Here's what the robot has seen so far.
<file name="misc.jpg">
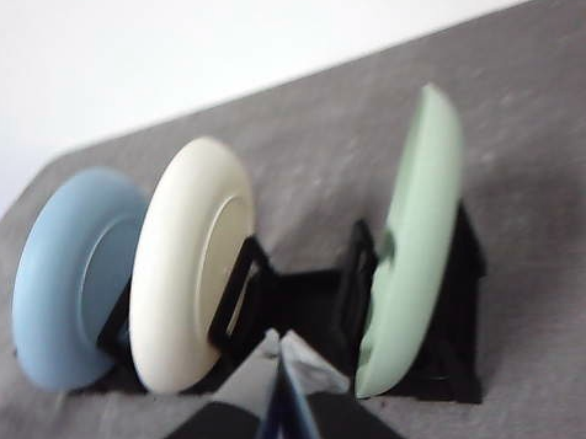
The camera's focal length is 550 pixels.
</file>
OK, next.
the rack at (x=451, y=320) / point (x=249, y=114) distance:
55 cm
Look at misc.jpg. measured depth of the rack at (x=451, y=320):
32 cm
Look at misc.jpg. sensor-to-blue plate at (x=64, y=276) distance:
42 cm
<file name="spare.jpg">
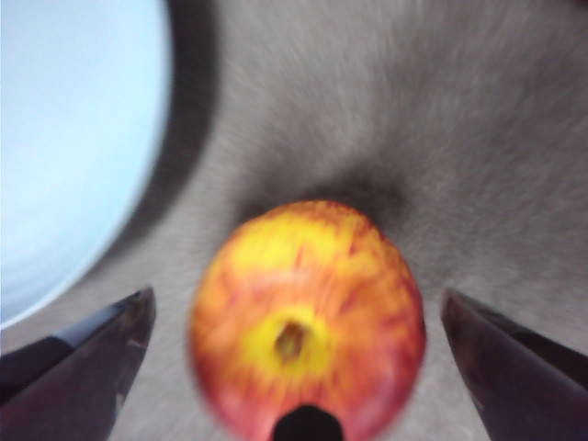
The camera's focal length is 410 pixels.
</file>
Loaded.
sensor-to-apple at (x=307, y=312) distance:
11 cm
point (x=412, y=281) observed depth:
12 cm
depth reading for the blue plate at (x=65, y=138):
17 cm
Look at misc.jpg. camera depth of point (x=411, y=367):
36 cm
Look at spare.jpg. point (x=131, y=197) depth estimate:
16 cm
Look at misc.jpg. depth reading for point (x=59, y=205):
43 cm
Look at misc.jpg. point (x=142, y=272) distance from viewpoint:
33 cm
